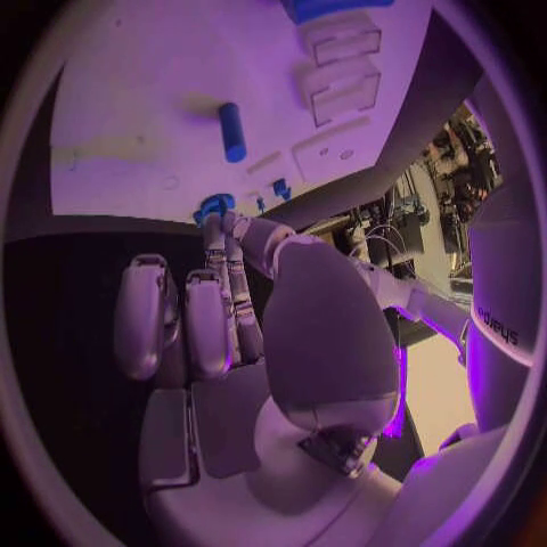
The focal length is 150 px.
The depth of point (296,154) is 0.184 m.
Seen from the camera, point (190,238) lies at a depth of 0.332 m.
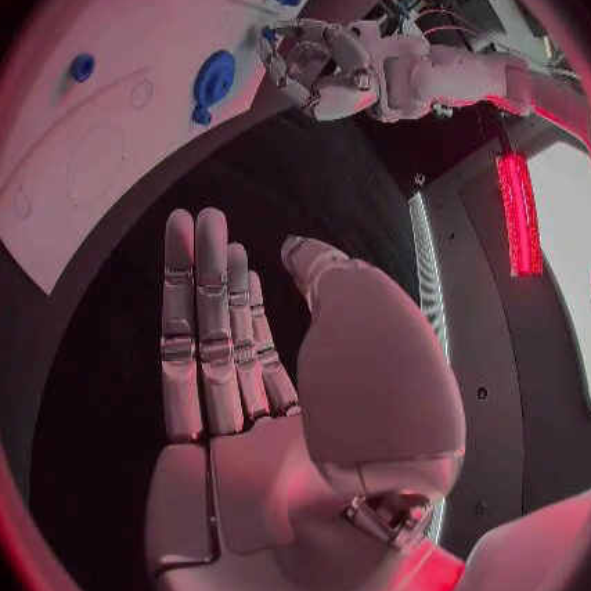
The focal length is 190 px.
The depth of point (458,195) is 1.854 m.
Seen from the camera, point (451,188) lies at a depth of 1.977 m.
